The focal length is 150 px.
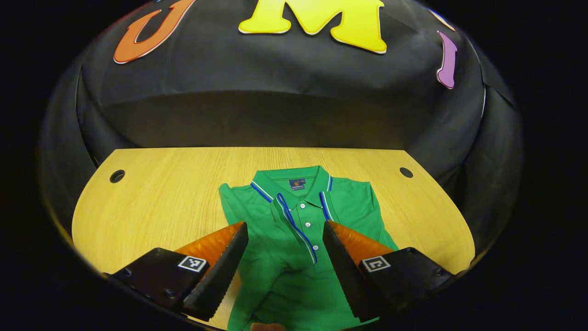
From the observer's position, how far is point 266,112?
28.0 cm

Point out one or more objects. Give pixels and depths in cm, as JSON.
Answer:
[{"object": "light wooden table", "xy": [174, 202], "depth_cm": 20.3}]

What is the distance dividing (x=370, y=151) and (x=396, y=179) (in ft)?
0.437

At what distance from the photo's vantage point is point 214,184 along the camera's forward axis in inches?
10.21

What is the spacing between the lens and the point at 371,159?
381 mm

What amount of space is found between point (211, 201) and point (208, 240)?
164 millimetres

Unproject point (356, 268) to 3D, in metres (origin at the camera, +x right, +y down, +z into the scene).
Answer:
(0.036, 0.064, 0.057)

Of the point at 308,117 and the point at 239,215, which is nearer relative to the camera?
the point at 239,215

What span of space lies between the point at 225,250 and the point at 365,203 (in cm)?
25.3

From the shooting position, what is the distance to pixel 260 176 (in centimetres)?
28.3

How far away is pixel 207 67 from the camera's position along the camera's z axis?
0.172m

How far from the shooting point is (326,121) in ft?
1.033

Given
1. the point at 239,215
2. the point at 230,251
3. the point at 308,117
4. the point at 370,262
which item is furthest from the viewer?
the point at 308,117

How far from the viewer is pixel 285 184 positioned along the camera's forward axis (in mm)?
282

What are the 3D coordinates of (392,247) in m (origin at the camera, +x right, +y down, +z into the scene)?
(0.167, 0.151, 0.167)

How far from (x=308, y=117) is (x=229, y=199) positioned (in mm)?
244

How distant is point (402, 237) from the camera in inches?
7.15

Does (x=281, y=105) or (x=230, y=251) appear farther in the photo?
(x=281, y=105)
